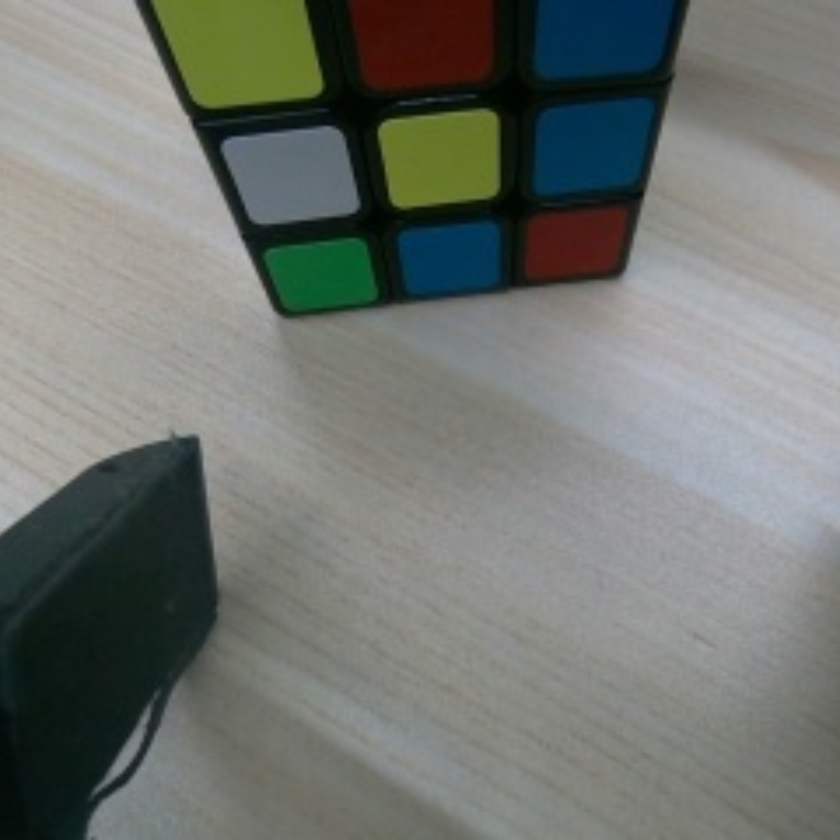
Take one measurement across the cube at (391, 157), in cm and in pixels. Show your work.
True size ≈ 5.6 cm
Edges: (208, 157), (652, 157)
Size in the image = 652 - 208 = 444 px
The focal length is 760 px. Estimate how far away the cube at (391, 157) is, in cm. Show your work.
Distance = focal length · true size / size in the image = 760 · 5.6 / 444 = 9.6 cm
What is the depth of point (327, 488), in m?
0.11
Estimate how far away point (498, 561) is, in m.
0.10
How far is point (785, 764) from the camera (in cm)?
8.9
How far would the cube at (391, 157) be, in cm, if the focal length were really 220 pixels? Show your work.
Distance = focal length · true size / size in the image = 220 · 5.6 / 444 = 2.8 cm
